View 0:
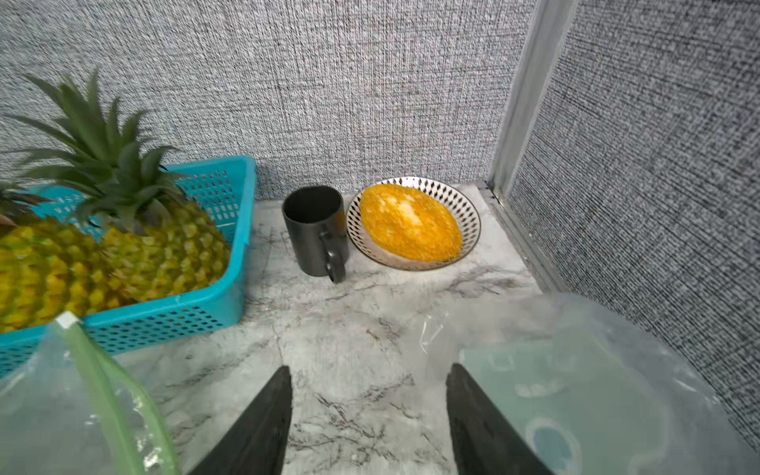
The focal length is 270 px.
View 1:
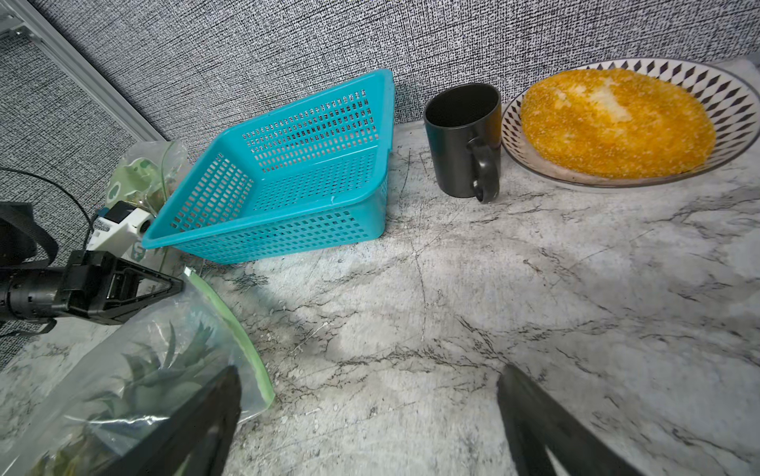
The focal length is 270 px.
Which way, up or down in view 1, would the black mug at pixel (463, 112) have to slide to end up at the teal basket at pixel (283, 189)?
Down.
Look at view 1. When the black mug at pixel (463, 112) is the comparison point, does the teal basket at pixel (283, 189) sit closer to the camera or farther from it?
Farther.
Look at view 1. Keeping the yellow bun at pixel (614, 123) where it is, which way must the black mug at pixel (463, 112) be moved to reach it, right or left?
Right.
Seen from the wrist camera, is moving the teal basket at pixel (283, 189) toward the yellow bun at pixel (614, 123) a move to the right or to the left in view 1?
Right.
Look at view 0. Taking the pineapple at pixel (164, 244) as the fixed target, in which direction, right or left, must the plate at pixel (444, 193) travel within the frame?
Left.
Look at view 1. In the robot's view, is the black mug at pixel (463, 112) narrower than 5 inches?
Yes.
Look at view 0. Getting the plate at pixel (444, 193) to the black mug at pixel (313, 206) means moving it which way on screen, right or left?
Left.
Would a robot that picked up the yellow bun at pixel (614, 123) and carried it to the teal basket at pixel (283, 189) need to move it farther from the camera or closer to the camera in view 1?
Farther.
